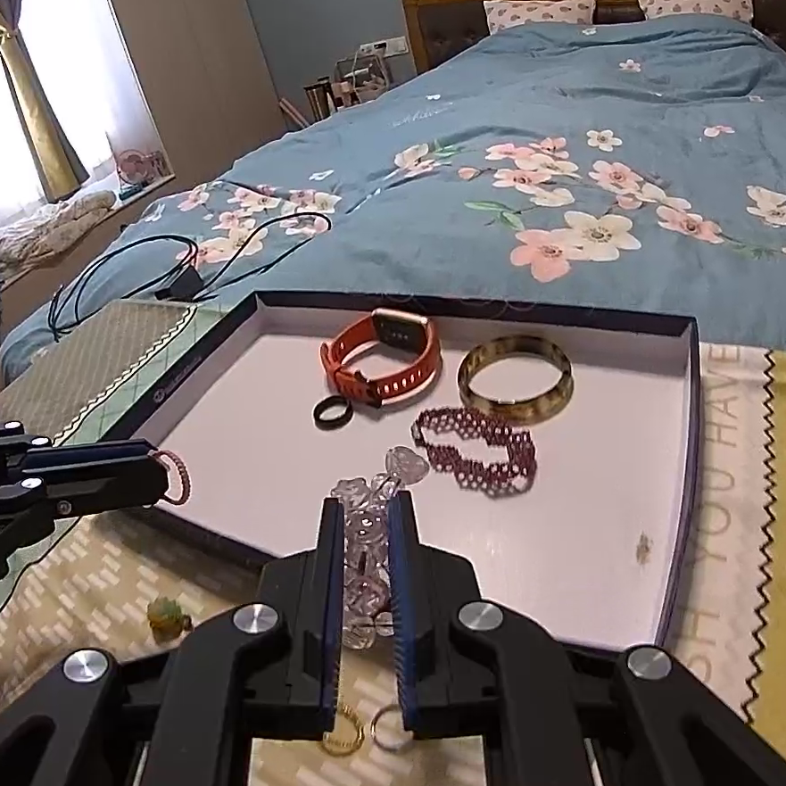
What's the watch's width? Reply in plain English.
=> About 2.6 in across.
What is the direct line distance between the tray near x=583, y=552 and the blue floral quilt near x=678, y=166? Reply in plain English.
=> That's roughly 29.0 in.
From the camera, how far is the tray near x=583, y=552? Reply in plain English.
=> Looks like 7.9 in.
